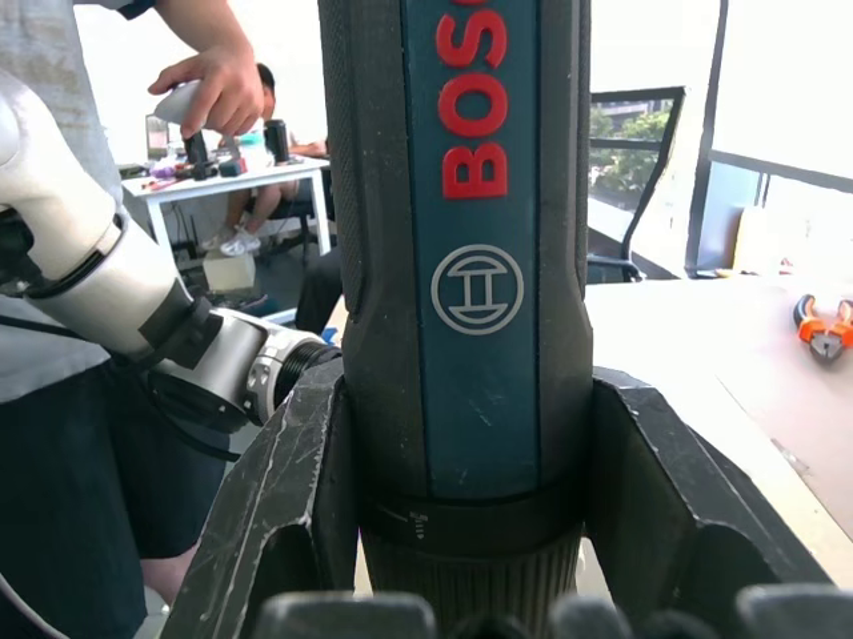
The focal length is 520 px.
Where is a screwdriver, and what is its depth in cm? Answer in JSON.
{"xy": [460, 266], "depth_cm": 6.6}
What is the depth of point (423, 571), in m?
0.080
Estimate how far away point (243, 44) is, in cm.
54.3
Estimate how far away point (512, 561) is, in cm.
7.8
